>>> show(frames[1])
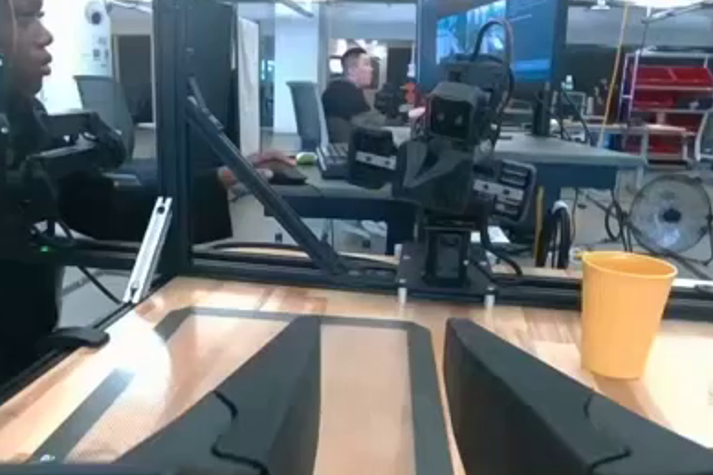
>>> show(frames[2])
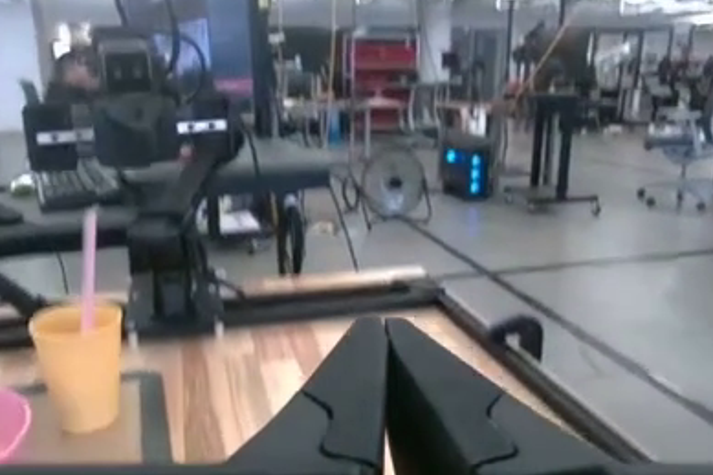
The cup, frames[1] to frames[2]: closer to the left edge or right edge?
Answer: left edge
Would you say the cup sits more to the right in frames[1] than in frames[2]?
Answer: yes
